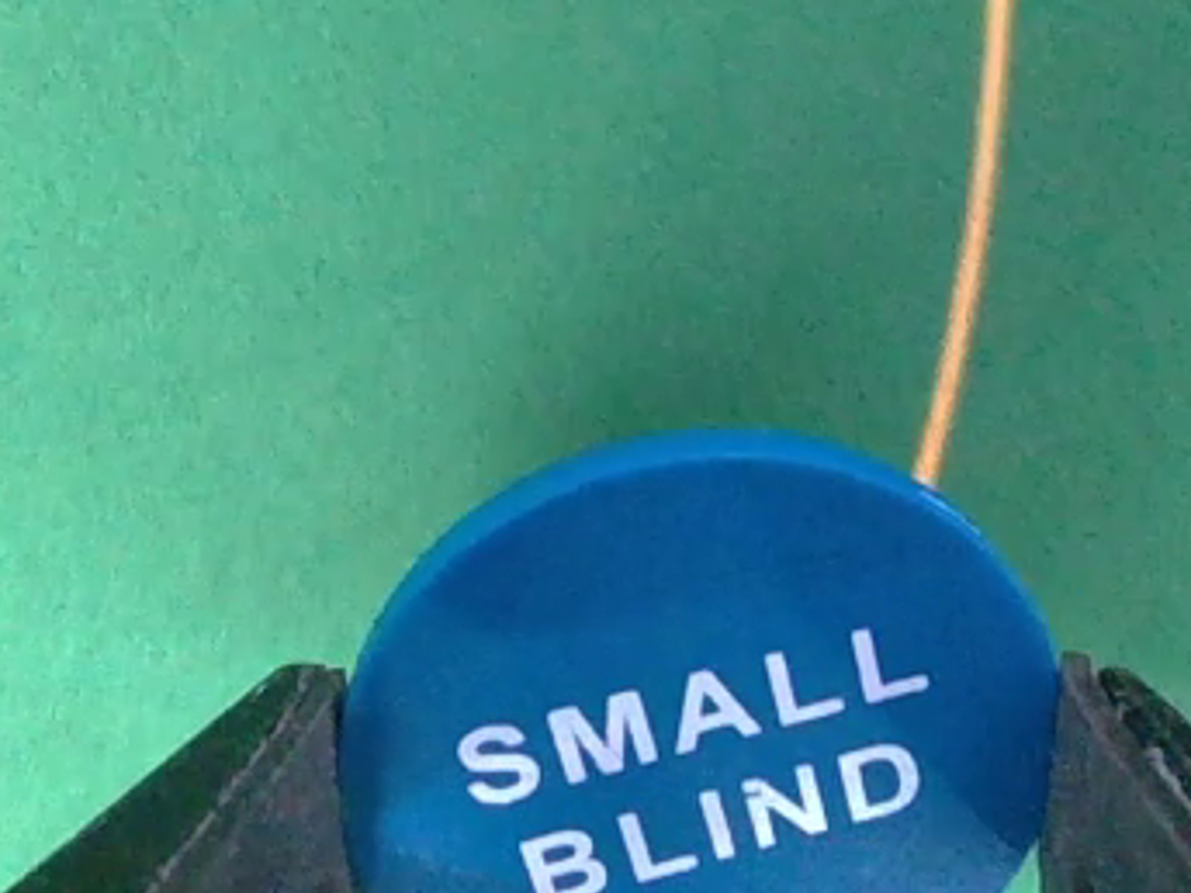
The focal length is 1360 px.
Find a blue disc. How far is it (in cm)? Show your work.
Location: (701, 714)
Opposite edges: (344, 742), (1050, 742)
Size in the image = 1050 - 344 = 706 px
Actual size ≈ 4.4 cm
Distance from the camera = focal length · actual size / size in the image = 1360 · 4.4 / 706 = 8.5 cm
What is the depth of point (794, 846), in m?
0.087
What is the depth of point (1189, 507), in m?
0.121
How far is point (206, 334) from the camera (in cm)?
11.7
